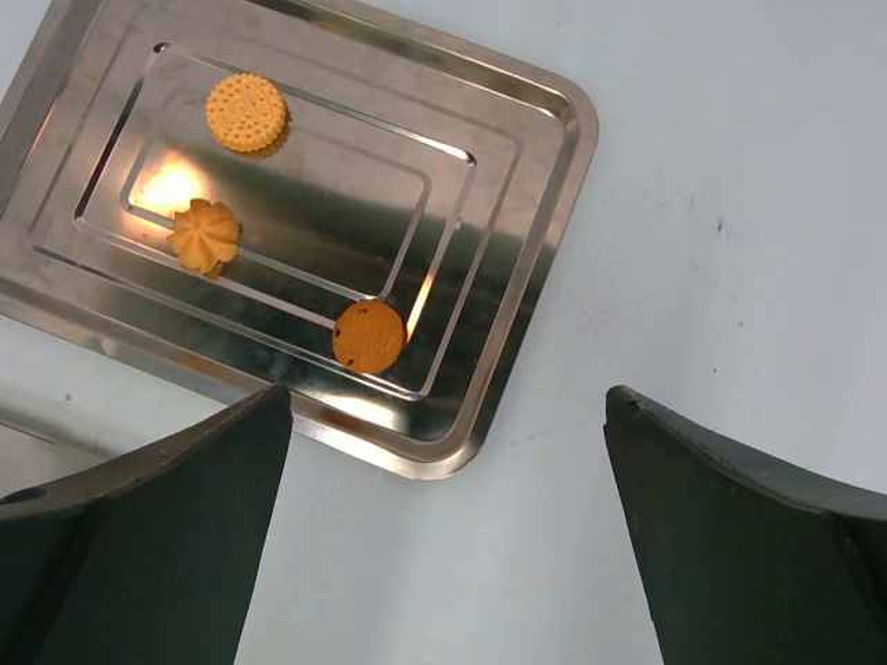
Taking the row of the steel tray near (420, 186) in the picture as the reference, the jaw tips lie below it.
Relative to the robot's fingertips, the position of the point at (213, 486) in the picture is lower.
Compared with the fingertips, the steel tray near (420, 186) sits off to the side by 1.7 centimeters to the left.
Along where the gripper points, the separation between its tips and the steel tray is 20.0 centimeters.
